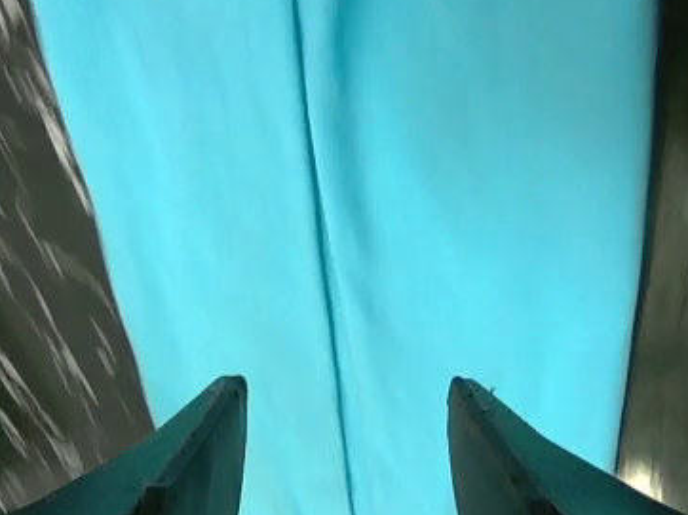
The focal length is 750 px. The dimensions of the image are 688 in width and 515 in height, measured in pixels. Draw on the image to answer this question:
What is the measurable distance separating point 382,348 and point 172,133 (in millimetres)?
104

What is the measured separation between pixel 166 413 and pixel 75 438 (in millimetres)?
115

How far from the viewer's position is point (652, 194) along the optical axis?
0.638 ft

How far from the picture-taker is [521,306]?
21.9 cm

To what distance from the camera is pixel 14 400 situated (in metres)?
0.457

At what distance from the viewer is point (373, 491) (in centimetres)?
30.7

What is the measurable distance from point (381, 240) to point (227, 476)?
0.118 metres

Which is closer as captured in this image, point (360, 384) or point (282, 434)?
point (360, 384)

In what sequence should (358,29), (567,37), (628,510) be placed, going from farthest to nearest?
(358,29) → (567,37) → (628,510)

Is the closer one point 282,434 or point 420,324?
point 420,324

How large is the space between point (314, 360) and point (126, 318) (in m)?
0.105

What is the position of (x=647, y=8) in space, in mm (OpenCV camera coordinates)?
(69, -57, 172)

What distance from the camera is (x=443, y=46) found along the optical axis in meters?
0.193

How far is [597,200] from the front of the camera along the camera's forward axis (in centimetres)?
19.4

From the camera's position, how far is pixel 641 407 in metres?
0.227

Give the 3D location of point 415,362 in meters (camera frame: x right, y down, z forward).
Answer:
(0.024, 0.036, 0.254)

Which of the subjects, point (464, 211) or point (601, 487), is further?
point (464, 211)

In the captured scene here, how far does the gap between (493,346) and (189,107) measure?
0.127 m

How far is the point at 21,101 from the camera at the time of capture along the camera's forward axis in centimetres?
31.5

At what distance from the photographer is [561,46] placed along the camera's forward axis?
178 mm

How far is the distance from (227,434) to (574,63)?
11.8 cm

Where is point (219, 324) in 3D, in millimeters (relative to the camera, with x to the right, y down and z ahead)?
(-50, 27, 299)

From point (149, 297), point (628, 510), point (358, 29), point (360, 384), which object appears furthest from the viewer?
point (149, 297)
